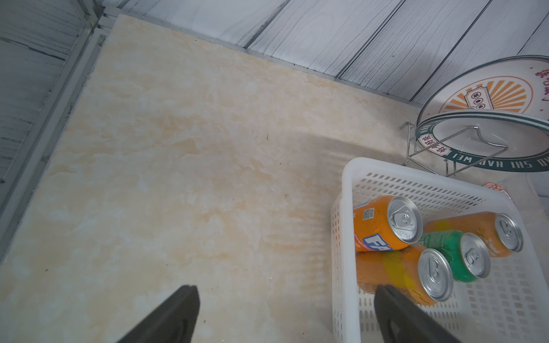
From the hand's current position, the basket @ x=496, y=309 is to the right.
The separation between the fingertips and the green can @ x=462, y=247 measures 28.4 cm.
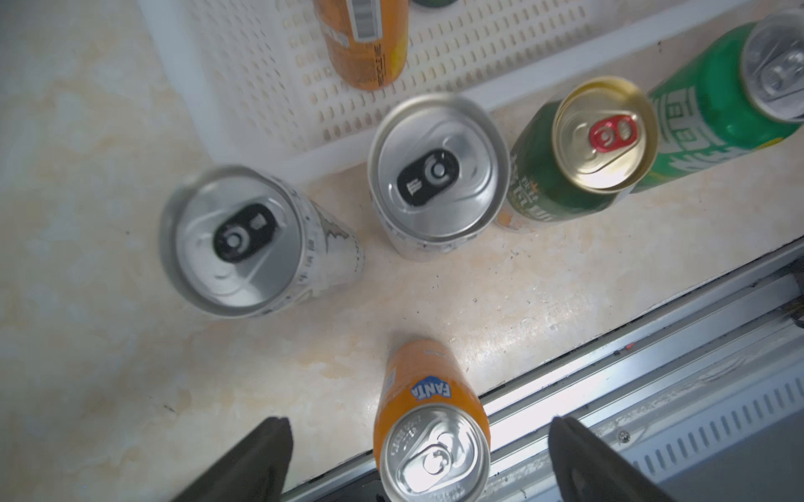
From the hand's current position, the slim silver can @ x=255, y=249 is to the left.
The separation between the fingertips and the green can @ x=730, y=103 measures 21.7 cm.
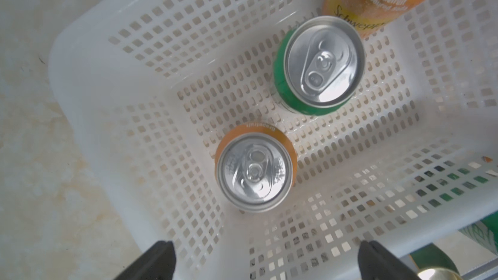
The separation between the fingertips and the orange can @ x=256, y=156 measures 5.7 cm.
